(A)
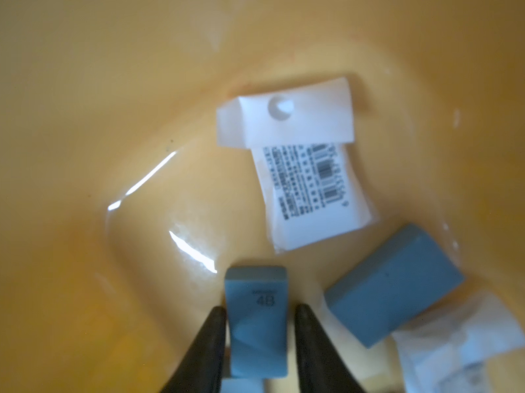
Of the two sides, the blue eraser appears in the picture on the right.
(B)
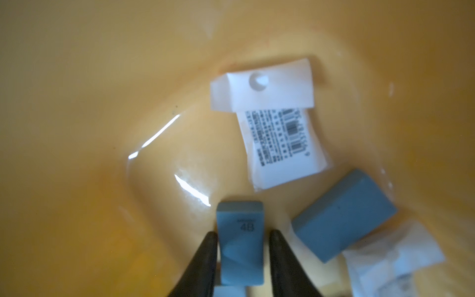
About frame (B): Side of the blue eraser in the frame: right.
